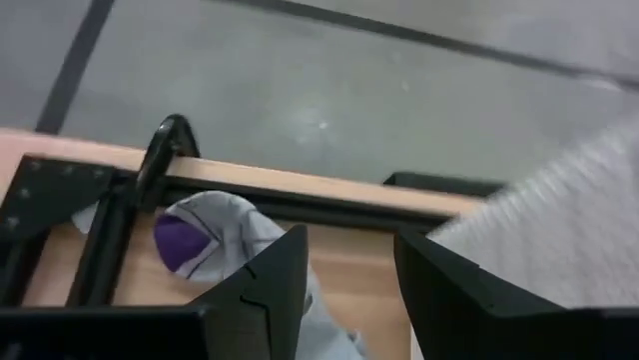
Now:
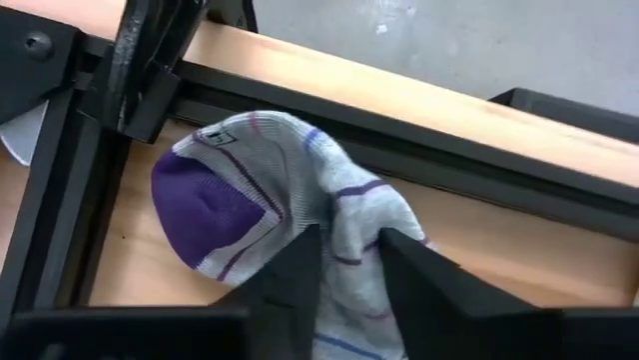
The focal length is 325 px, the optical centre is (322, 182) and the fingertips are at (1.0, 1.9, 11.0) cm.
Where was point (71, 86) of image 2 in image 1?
[111, 192]
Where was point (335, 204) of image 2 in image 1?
[247, 234]
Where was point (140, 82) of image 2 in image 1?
[149, 185]
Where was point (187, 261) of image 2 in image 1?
[170, 269]
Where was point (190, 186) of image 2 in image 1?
[174, 229]
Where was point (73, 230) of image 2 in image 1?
[110, 260]
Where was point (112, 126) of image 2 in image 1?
[134, 205]
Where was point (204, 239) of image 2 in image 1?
[182, 256]
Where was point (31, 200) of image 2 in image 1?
[89, 249]
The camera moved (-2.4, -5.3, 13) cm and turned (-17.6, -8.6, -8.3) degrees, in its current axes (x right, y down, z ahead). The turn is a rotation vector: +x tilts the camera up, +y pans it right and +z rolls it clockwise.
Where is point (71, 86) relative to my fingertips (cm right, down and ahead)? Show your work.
In image 1: (111, 192)
Lens distortion: small
Corrected for the turn = (111, 192) rotated by (17.6, 8.6, 8.3) degrees = (174, 66)
Parallax in x = 174 - 71 = 103 px
Pixels from centre = 174 - 322 = -148 px
Depth = (focal length * move right - pixels from centre * move ahead) / parallax = (325 * (-2.4) - (-148) * 13) / 103 = (-780 - (-1924)) / 103 = 1144 / 103 = 11.1 cm
Right of the camera = (x - centre x) * depth / focal length = (71 - 322) * 11.1 / 325 = -8.6 cm
Down from the camera = (y - centre y) * depth / focal length = (86 - 182) * 11.1 / 325 = -3.3 cm
From the fingertips = (right, down, depth) - fingertips = (-8.6, -3.3, 11.1) - (1.0, 1.9, 11.0) = (-9.6, -5.2, 0.1) cm
Would the fingertips close on that exact spot? no
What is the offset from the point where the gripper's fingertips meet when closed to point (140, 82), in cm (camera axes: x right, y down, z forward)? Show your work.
In image 1: (149, 185)
Lens distortion: small
Corrected for the turn = (149, 185) rotated by (17.6, 8.6, 8.3) degrees = (208, 64)
Parallax in x = 208 - 140 = 68 px
Pixels from centre = 208 - 322 = -114 px
Depth = (focal length * move right - pixels from centre * move ahead) / parallax = (325 * (-2.4) - (-114) * 13) / 68 = (-780 - (-1482)) / 68 = 702 / 68 = 10.3 cm
Right of the camera = (x - centre x) * depth / focal length = (140 - 322) * 10.3 / 325 = -5.8 cm
Down from the camera = (y - centre y) * depth / focal length = (82 - 182) * 10.3 / 325 = -3.2 cm
From the fingertips = (right, down, depth) - fingertips = (-5.8, -3.2, 10.3) - (1.0, 1.9, 11.0) = (-6.8, -5.1, -0.7) cm
Would the fingertips close on that exact spot? no
